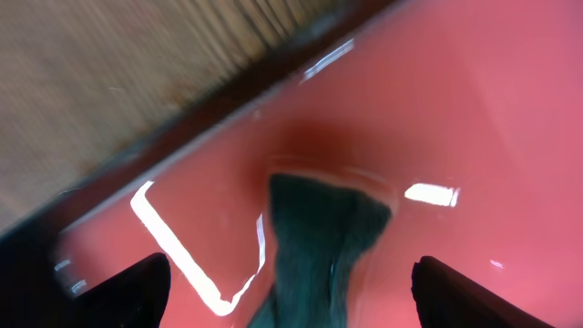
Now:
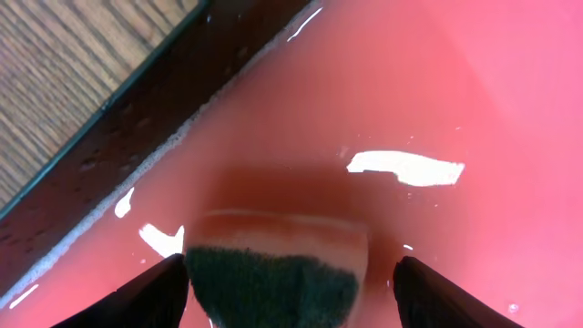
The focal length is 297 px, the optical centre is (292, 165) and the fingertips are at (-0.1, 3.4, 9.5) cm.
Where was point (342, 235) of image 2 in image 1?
[381, 184]
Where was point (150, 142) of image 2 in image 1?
[251, 92]
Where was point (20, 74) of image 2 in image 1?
[147, 31]
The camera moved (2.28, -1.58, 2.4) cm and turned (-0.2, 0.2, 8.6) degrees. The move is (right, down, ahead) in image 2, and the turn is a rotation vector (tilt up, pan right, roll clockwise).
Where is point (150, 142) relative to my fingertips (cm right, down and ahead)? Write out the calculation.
Same point in image 1: (251, 92)
Lens distortion: small
With the camera's turn undone = (251, 92) rotated by (0.2, -0.2, -8.6) degrees = (239, 98)
Disparity in x = 239 - 150 = 89 px
Pixels from centre = 239 - 292 = -53 px
Depth = (focal length * move right - pixels from centre * move ahead) / disparity = (297 * 2.28 - (-53) * 2.4) / 89 = (677.16 - (-127.2)) / 89 = 804.36 / 89 = 9.0 cm
Right of the camera = (x - centre x) * depth / focal length = (150 - 292) * 9.0 / 297 = -4.3 cm
Down from the camera = (y - centre y) * depth / focal length = (142 - 165) * 9.0 / 297 = -0.7 cm
Offset = (right, down, depth) - fingertips = (-4.3, -0.7, 9.0) - (-0.1, 3.4, 9.5) = (-4.2, -4.1, -0.5) cm
Would closing now pinch that exact spot? no
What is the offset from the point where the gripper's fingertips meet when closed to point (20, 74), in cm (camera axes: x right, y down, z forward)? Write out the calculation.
Same point in image 1: (147, 31)
Lens distortion: small
With the camera's turn undone = (147, 31) rotated by (0.2, -0.2, -8.6) degrees = (127, 53)
Disparity in x = 127 - 20 = 107 px
Pixels from centre = 127 - 292 = -165 px
Depth = (focal length * move right - pixels from centre * move ahead) / disparity = (297 * 2.28 - (-165) * 2.4) / 107 = (677.16 - (-396)) / 107 = 1073.16 / 107 = 10.0 cm
Right of the camera = (x - centre x) * depth / focal length = (20 - 292) * 10.0 / 297 = -9.2 cm
Down from the camera = (y - centre y) * depth / focal length = (74 - 165) * 10.0 / 297 = -3.1 cm
Offset = (right, down, depth) - fingertips = (-9.2, -3.1, 10.0) - (-0.1, 3.4, 9.5) = (-9.1, -6.5, 0.5) cm
Would closing now pinch that exact spot? no
